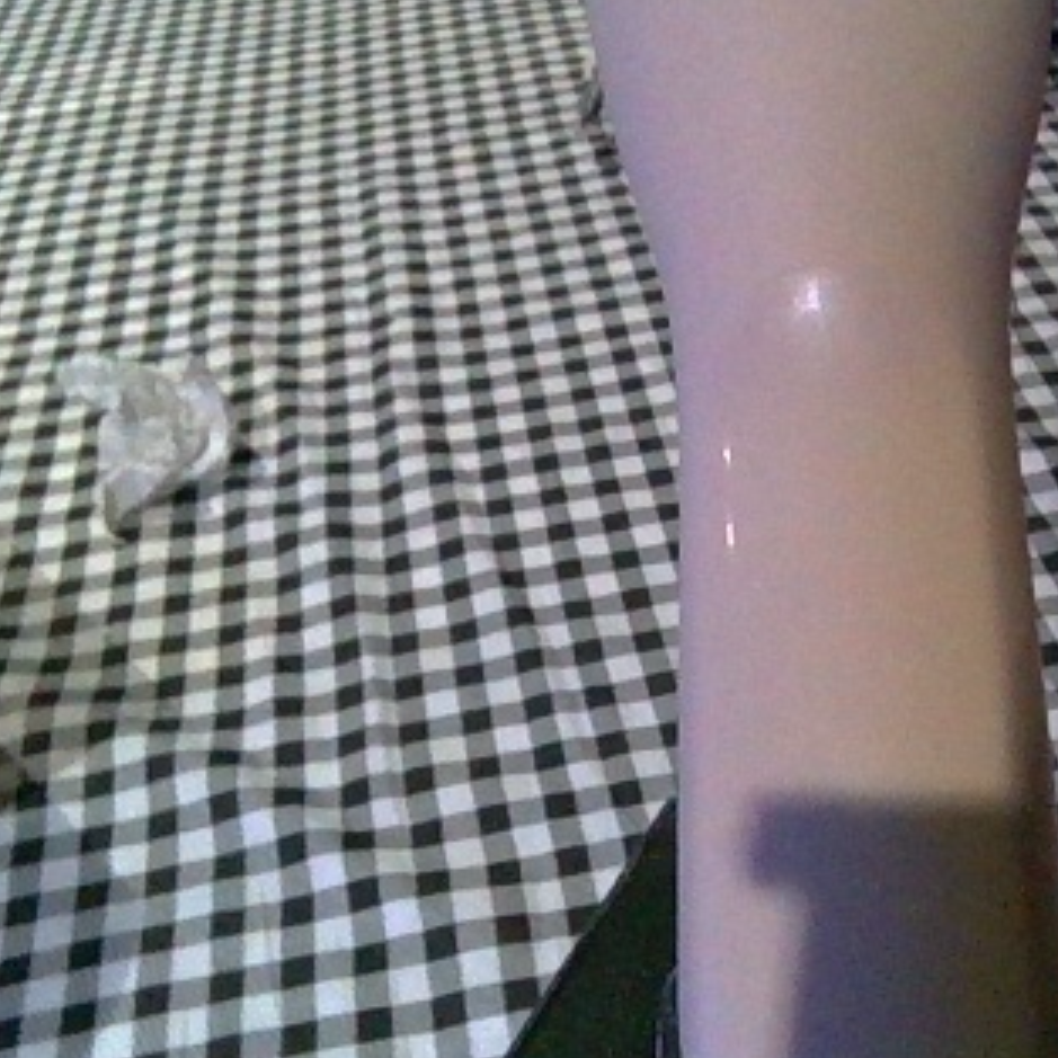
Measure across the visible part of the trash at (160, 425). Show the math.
Actual size ≈ 5.2 cm
Endpoints: (98, 446), (223, 405)
Size in pixels = √((223 − 98)² + (446 − 405)²) = 132 px
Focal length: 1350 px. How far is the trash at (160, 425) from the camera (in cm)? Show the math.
Distance from the camera = focal length × actual size / size in pixels = 1350 × 5.2 / 132 = 53.2 cm
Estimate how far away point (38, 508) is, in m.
0.547
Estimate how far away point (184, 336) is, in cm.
63.0
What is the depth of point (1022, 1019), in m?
0.073
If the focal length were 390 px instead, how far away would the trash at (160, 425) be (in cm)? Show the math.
Distance from the camera = focal length × actual size / size in pixels = 390 × 5.2 / 132 = 15.4 cm
